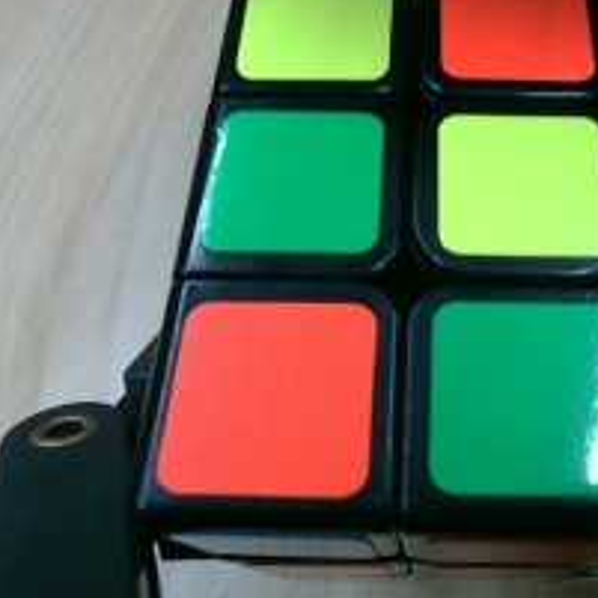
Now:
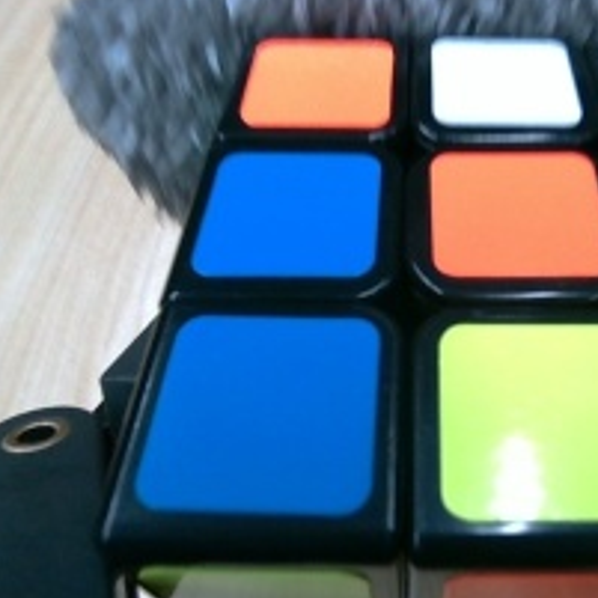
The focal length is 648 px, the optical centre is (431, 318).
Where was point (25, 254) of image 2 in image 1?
[6, 85]
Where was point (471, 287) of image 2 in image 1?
moved
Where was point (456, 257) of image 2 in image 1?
moved
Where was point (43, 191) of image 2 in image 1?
[34, 16]
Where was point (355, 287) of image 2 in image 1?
moved
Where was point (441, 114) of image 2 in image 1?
moved
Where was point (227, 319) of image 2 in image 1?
moved
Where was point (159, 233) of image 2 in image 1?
[174, 77]
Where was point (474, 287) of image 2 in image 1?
moved
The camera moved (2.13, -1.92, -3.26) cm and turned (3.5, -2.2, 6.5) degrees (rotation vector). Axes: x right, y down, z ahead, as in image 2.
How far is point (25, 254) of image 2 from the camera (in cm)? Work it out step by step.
Same point in image 1: (6, 85)
Lens distortion: small
Without the rotation = (6, 85) rotated by (-3.5, 2.2, -6.5) degrees = (27, 179)
Parallax in y = 179 - 254 = -75 px
Pixels from centre = 179 - 318 = -139 px
Depth = (focal length × move down - pixels from centre × move ahead) / parallax = (648 × (-1.92) - (-139) × (-3.26)) / (-75) = (-1244.16 - 453.14) / (-75) = -1697.3 / (-75) = 22.6 cm
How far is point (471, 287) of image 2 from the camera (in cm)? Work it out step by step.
Same point in image 1: it moved, so can't triangulate
Estimated depth ≈ 6.4 cm
